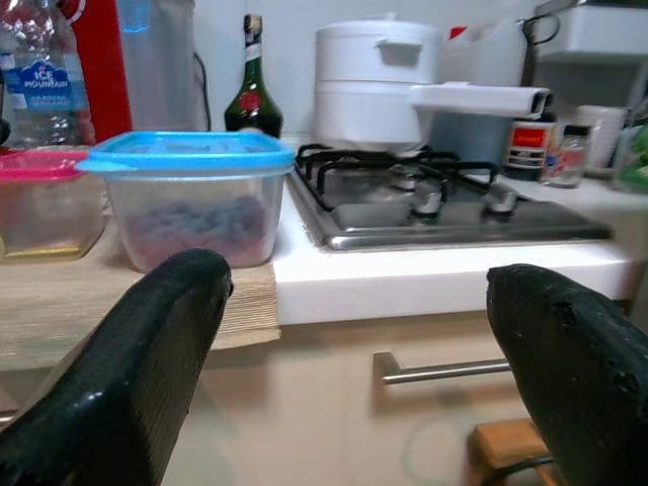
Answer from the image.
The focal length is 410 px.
Operator: Going by depth from the camera, is the surface at (144,46) the nearer one relative to the surface at (351,411)?
Robot: nope
Operator: In the actual world, the surface at (354,58) is how far from the surface at (585,321) in inches? Just the number.
Robot: 21.6
Operator: Given the surface at (354,58) and the surface at (240,386), return the one closer to the camera.
Robot: surface at (240,386)
